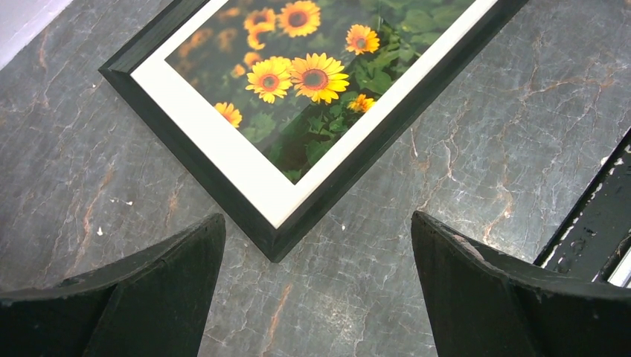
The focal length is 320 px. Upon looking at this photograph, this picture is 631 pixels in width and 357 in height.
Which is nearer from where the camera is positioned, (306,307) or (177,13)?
(306,307)

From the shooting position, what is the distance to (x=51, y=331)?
2.11 inches

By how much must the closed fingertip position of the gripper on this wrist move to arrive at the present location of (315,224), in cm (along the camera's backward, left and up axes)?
(-19.1, 0.3, -2.9)

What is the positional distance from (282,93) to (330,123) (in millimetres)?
72

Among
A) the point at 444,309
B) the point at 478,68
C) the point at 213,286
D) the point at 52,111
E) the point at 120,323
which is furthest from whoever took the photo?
the point at 52,111

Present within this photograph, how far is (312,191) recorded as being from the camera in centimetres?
34.8

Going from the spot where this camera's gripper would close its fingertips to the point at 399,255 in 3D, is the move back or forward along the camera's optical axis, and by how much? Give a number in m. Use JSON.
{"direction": "forward", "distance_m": 0.170}

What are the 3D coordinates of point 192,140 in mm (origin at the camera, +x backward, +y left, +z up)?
(-387, 155, 46)

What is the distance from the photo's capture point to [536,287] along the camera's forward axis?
0.215 ft

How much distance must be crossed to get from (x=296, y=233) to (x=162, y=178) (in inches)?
7.07

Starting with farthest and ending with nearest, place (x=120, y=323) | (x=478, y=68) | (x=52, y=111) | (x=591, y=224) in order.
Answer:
(x=52, y=111) > (x=478, y=68) > (x=591, y=224) > (x=120, y=323)

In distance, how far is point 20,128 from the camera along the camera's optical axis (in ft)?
1.432

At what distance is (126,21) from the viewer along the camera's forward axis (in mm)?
458

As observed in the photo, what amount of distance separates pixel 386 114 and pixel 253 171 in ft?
0.531

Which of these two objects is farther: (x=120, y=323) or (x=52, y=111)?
(x=52, y=111)

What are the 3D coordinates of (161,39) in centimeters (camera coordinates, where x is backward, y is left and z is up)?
(-43.6, 21.8, 19.2)

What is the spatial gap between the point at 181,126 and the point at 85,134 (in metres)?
0.140

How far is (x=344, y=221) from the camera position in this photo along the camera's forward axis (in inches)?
13.26

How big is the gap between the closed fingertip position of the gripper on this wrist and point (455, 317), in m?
0.070

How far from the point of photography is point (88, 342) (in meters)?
0.062

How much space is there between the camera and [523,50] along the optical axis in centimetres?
35.6

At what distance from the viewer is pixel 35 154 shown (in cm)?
42.2

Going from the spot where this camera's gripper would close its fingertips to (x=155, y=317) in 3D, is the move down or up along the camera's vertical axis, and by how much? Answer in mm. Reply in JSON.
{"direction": "down", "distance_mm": 19}

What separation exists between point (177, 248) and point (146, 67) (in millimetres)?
413

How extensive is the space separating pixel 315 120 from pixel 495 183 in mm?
200

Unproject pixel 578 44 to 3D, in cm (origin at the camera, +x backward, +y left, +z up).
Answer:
(-34.8, -28.1, 14.7)

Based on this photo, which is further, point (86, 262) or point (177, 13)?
point (177, 13)
